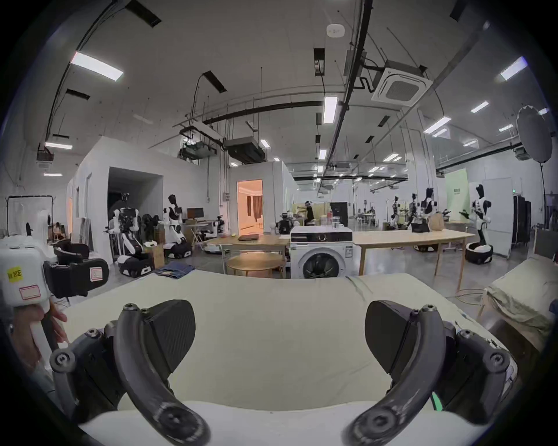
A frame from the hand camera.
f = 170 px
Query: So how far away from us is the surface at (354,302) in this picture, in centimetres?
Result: 71.4 cm
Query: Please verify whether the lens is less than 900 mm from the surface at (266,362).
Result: Yes
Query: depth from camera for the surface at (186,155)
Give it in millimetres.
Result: 5236 mm
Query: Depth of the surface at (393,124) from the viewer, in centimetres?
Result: 567.9 cm
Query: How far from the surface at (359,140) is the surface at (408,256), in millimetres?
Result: 7261 mm
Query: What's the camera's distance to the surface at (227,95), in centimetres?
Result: 440.5 cm
